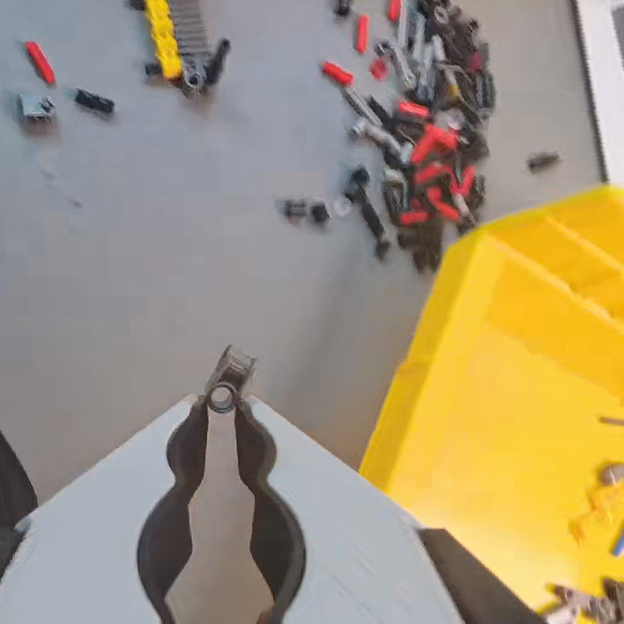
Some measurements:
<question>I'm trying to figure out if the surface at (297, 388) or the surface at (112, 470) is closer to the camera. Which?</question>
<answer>surface at (112, 470)</answer>
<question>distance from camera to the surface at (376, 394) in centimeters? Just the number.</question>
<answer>32.3</answer>
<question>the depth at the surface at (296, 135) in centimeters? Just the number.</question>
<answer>33.5</answer>
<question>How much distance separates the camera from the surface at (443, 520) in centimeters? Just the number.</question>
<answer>31.9</answer>
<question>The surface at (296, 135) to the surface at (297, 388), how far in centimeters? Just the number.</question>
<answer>12.0</answer>
